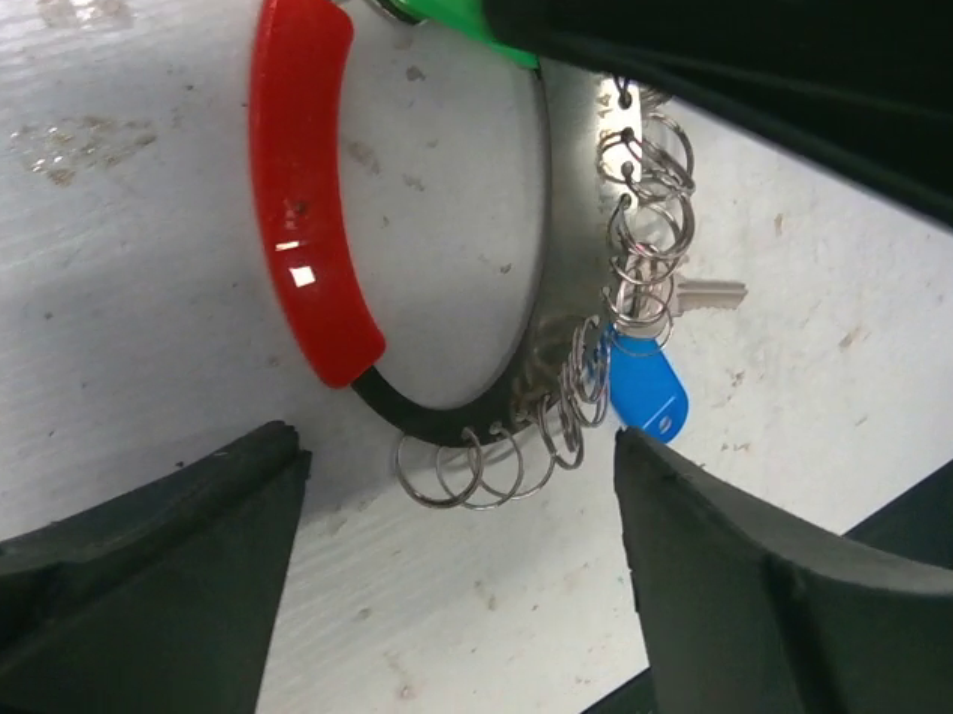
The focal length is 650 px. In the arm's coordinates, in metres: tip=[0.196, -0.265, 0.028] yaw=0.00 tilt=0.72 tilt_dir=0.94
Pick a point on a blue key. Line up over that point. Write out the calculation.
Blue key: pixel (650, 397)
Going straight down, the gripper lands at: (423, 408)
Gap right in the picture ≈ 0.073 m
Gap up in the picture ≈ -0.009 m
Picture right, in the arm's axes = (cos(yaw), sin(yaw)) = (cos(0.00), sin(0.00)) = (1.000, 0.000)
Picture up, in the arm's axes = (-sin(yaw), cos(yaw)) = (0.000, 1.000)
Move = gap right · picture right + gap up · picture up = 0.073 · (1.000, 0.000) + (-0.009) · (0.000, 1.000) = (0.073, -0.009) m
Goal = tip + move = (0.196, -0.265) + (0.073, -0.009) = (0.269, -0.274) m
Length of the move = √(0.073² + (-0.009)²) = 0.074 m
Already lined up (within 0.02 m)? 0.074 ≥ 0.02, so no
